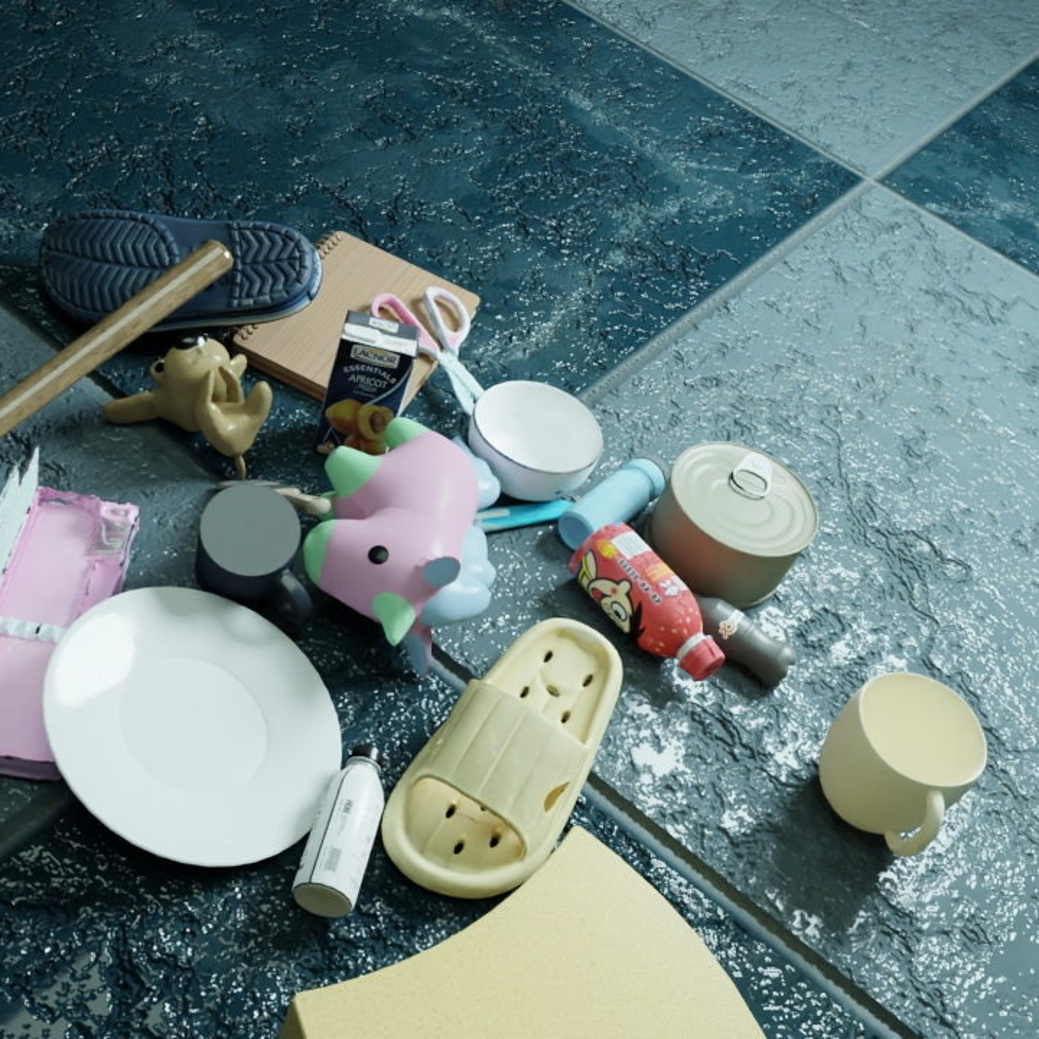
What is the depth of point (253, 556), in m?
0.924
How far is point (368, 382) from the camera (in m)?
1.061
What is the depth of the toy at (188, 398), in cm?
106.4
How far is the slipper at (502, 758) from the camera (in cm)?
92.3
